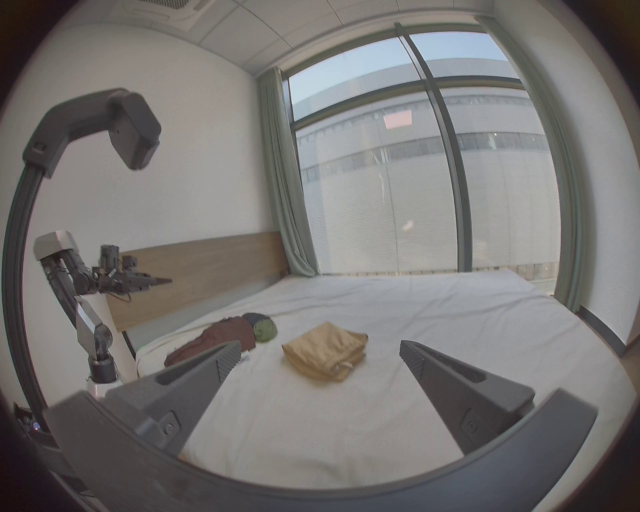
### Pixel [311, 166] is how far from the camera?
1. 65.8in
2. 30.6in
1.

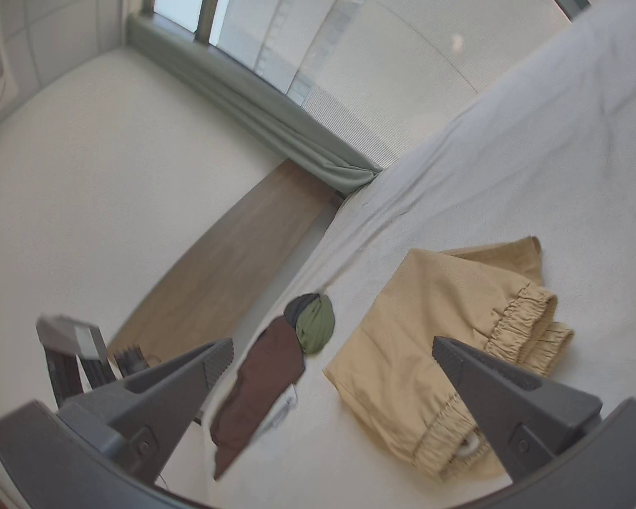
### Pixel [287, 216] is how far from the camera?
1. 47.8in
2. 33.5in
1.

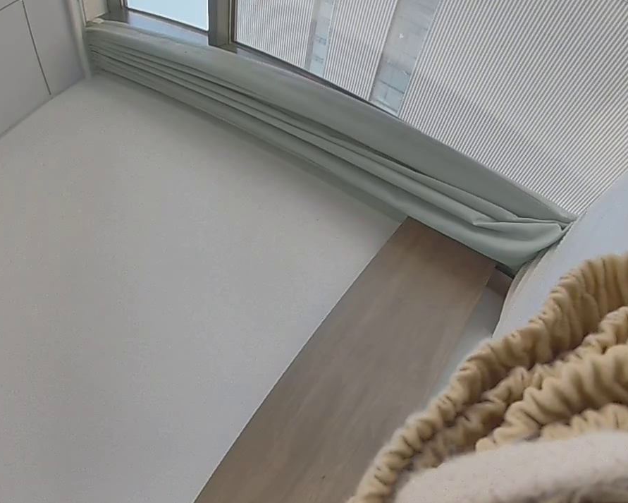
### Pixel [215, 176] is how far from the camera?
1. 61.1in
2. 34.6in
1.

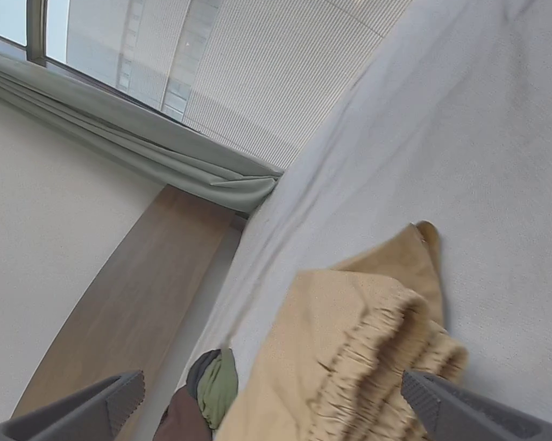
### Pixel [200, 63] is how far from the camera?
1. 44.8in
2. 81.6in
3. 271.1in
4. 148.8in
1.

